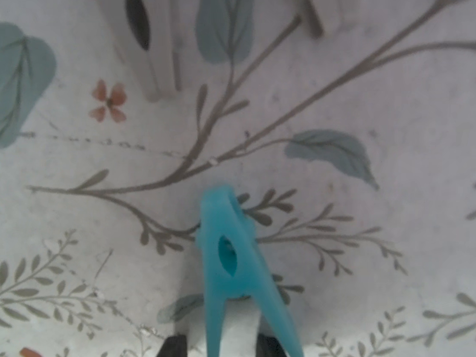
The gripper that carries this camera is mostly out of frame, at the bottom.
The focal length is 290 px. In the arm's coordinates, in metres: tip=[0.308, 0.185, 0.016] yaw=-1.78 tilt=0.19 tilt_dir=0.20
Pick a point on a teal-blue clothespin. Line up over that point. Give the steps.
Teal-blue clothespin: at (236, 272)
Where the gripper would land: (222, 355)
Offset right in the picture: about 0.005 m
Offset up in the picture: about 0.035 m
Picture right, in the arm's axes = (cos(yaw), sin(yaw)) = (cos(-1.78), sin(-1.78)) = (-0.208, -0.978)
Picture up, in the arm's axes = (-sin(yaw), cos(yaw)) = (0.978, -0.208)
Move = offset right * picture right + offset up * picture up = 0.005 * (-0.208, -0.978) + 0.035 * (0.978, -0.208) = (0.033, -0.012) m
New position = tip + move = (0.308, 0.185) + (0.033, -0.012) = (0.341, 0.173) m
Length of the move = sqrt(0.033^2 + (-0.012)^2) = 0.035 m
Lined up already (within 0.02 m)? 0.035 >= 0.02, so no
